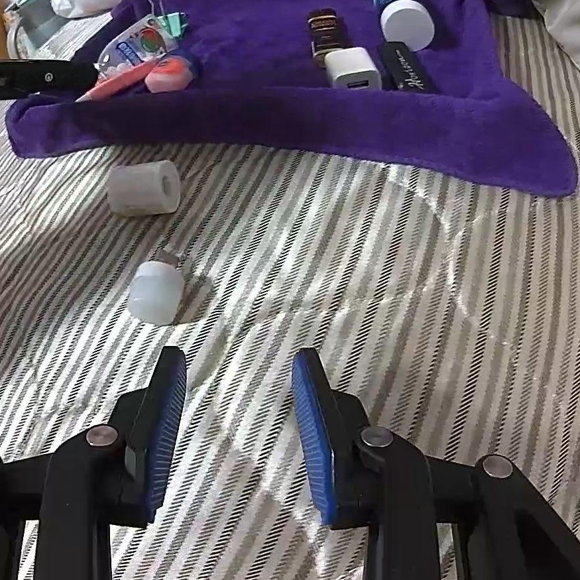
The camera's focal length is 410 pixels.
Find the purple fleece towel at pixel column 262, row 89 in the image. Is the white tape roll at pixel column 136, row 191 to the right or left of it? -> left
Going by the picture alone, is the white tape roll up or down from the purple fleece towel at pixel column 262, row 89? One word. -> down
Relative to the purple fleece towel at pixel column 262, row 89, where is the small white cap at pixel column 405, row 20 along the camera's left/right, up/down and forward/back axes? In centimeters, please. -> right: 10 centimeters, up: 7 centimeters, forward: 2 centimeters
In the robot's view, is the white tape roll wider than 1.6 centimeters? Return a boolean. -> true
